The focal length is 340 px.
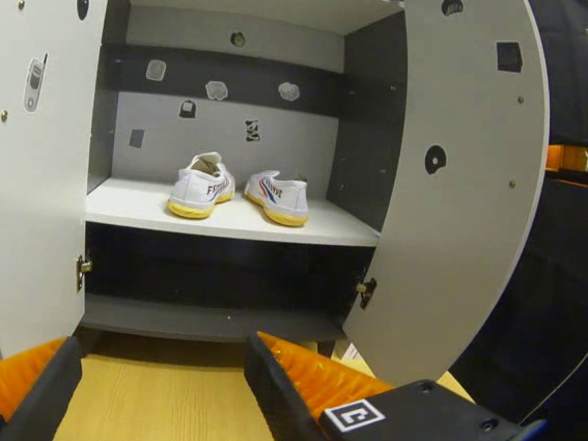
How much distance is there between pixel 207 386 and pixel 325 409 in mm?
499

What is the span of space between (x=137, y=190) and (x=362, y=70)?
523 millimetres

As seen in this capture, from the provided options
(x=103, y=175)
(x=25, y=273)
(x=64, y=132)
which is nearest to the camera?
(x=25, y=273)

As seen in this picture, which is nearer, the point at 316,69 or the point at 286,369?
the point at 286,369

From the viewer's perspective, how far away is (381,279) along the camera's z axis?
505 millimetres

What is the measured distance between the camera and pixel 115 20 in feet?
1.35

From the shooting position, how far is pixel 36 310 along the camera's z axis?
0.26 m

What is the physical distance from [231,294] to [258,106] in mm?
432

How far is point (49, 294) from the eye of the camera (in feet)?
0.96

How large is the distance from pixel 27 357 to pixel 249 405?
1.590 feet

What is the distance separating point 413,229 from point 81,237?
470 millimetres

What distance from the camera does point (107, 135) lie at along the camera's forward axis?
0.52 m

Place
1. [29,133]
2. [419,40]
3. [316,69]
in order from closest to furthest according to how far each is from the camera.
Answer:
[29,133] < [419,40] < [316,69]

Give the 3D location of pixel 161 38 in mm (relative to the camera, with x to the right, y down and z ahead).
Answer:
(-241, -426, 546)

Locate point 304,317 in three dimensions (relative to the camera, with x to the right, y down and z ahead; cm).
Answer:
(3.0, 19.5, 58.4)

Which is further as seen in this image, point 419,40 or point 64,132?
point 419,40

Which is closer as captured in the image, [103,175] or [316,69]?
[103,175]

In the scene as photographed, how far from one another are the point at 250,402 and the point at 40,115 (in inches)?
22.12

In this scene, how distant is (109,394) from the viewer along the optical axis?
40.6cm

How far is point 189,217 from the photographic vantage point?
0.47 m

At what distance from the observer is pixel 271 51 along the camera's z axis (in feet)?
2.05

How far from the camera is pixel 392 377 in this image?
41.3cm

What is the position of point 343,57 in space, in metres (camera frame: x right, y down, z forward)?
(0.147, -0.400, 0.675)
